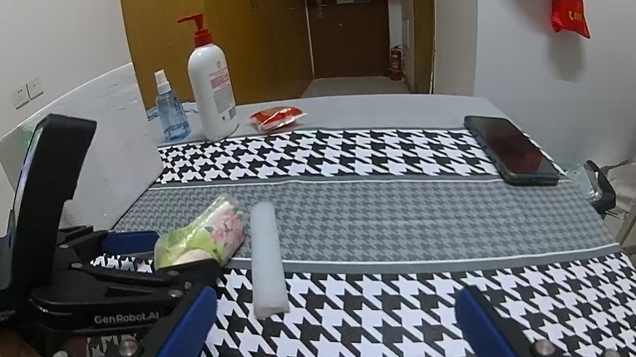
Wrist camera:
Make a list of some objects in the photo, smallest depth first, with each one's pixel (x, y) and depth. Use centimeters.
white plastic tube: [270, 294]; 17.4 cm
black smartphone: [516, 159]; 27.5 cm
white pump bottle: [208, 71]; 34.5 cm
red snack packet: [271, 119]; 39.0 cm
blue spray bottle: [176, 125]; 43.1 cm
red fire extinguisher: [396, 72]; 333.0 cm

